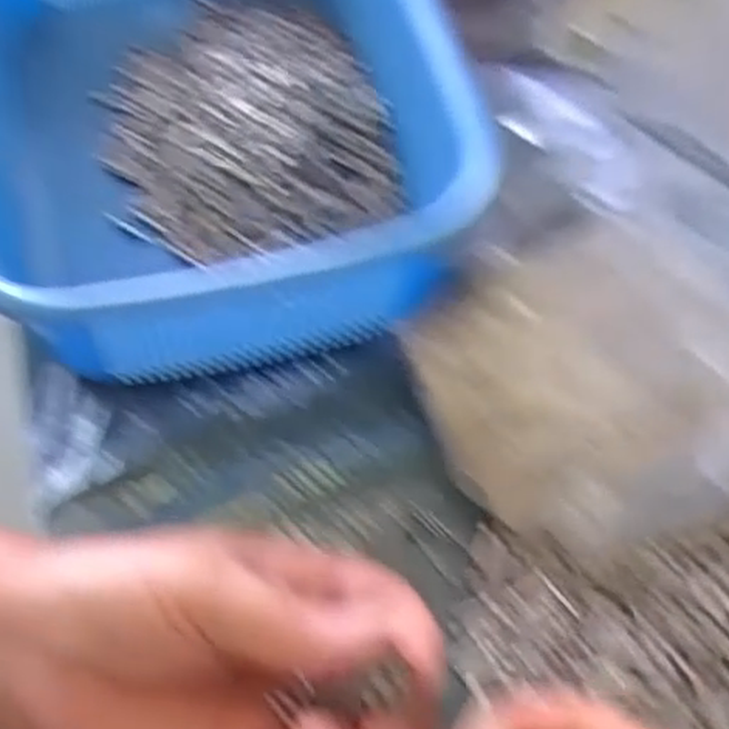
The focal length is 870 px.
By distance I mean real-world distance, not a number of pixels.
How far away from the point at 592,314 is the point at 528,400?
0.042 m

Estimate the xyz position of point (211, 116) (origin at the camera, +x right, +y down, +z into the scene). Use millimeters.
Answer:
(-71, -111, 413)

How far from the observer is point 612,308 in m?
0.335

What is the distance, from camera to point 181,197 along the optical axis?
40.7 centimetres

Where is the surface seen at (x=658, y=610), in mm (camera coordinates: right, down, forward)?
(102, 86, 297)

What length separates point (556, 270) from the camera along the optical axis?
35.2cm

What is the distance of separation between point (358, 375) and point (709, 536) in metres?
0.146

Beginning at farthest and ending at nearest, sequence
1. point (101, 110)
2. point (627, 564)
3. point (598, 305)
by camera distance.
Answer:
point (101, 110) > point (598, 305) > point (627, 564)

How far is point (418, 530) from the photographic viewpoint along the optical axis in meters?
0.324

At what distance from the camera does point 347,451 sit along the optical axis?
347mm

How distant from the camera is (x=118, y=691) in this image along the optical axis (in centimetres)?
24.5

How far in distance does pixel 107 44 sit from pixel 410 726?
0.400 metres

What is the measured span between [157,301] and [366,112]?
17.3 centimetres

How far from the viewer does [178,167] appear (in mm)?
410

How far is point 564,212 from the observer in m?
0.363

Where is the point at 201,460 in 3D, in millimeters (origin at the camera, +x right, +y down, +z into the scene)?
(-67, 40, 353)

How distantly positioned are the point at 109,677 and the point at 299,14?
361 millimetres

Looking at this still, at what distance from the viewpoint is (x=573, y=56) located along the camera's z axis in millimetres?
428

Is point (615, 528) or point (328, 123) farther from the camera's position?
point (328, 123)

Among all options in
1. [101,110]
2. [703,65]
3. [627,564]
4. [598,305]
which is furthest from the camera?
[101,110]

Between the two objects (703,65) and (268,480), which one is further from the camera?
(703,65)

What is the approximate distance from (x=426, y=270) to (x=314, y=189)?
70mm

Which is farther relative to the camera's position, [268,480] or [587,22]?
[587,22]
